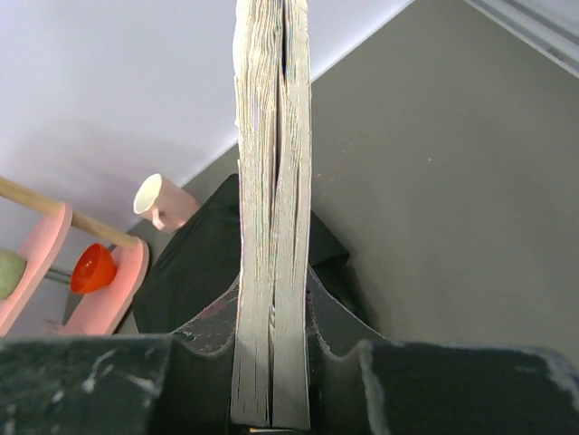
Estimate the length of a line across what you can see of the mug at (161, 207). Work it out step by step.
True span ≈ 8.1 cm
Endpoints: (152, 221), (177, 186)
Span in pixels = sqrt((177 - 152)^2 + (221 - 186)^2) = 43 px
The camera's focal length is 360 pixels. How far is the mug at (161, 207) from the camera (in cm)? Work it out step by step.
Distance from the camera = focal length * true span / span in pixels = 360 * 8.1 / 43 = 67.8 cm
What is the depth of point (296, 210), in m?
0.087
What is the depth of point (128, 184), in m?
0.838
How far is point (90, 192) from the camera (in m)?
0.837
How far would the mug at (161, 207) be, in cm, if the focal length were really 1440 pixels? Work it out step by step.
Distance from the camera = focal length * true span / span in pixels = 1440 * 8.1 / 43 = 271.3 cm
